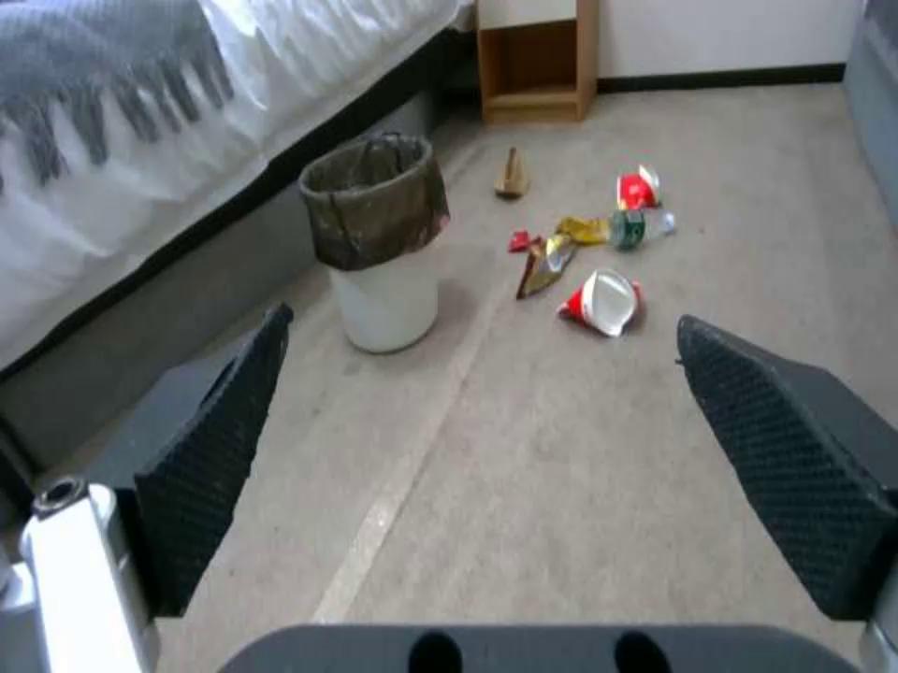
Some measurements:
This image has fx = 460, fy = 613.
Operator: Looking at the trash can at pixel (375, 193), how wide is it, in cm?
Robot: 22.5 cm
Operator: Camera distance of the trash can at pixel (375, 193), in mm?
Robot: 740 mm
